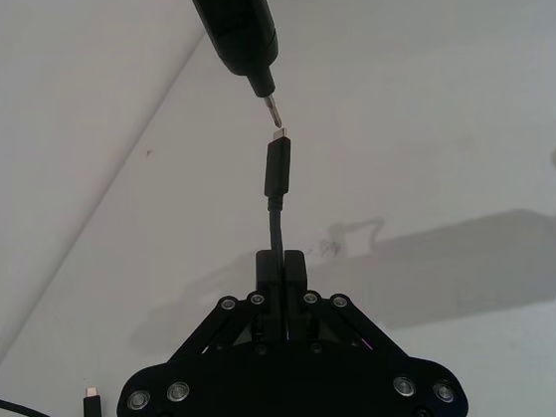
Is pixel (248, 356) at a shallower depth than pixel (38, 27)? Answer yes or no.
yes
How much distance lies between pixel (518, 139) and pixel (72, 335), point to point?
~43.0 cm
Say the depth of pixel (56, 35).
~46.6 cm
